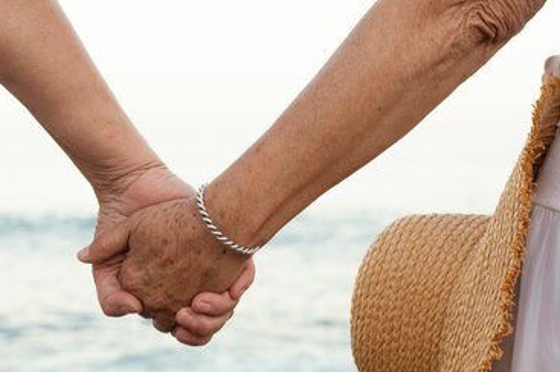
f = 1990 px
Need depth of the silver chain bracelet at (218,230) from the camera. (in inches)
61.0 in.
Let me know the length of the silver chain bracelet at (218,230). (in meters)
0.063 m.
